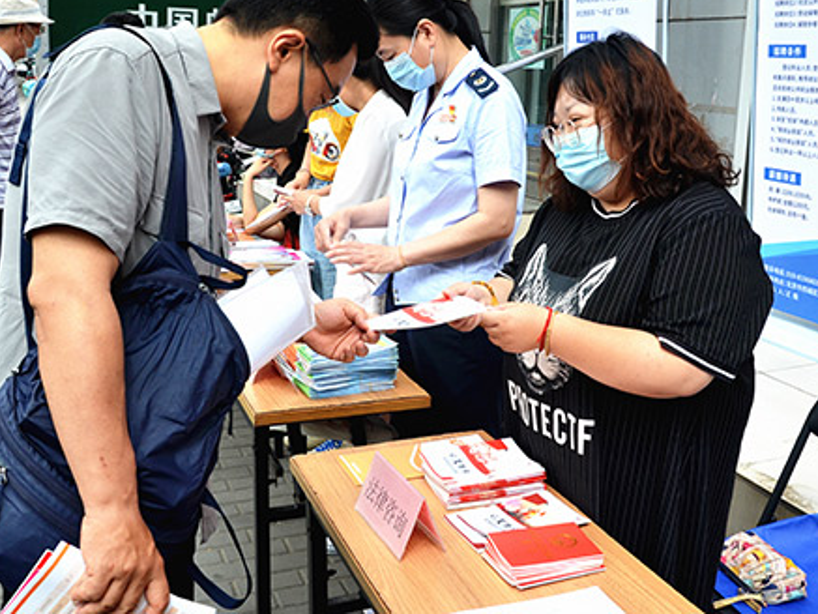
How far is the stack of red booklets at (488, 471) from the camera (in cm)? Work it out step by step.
Edges: (428, 483), (539, 463)
Actual size ~ 25.0 cm
Apparent size = sqrt((539 - 428)**2 + (483 - 463)**2) = 113 px
Focal length ~ 850 px
Distance from the camera = focal length * actual size / apparent size = 850 * 25.0 / 113 = 188.1 cm
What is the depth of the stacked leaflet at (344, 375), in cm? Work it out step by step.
Edges: (274, 365), (398, 354)
Actual size ~ 40.0 cm
Apparent size = sqrt((398 - 274)**2 + (365 - 354)**2) = 124 px
Distance from the camera = focal length * actual size / apparent size = 850 * 40.0 / 124 = 274.2 cm
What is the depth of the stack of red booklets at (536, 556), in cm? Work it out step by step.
Edges: (489, 564), (597, 546)
Actual size ~ 20.5 cm
Apparent size = sqrt((597 - 489)**2 + (564 - 546)**2) = 109 px
Distance from the camera = focal length * actual size / apparent size = 850 * 20.5 / 109 = 159.9 cm
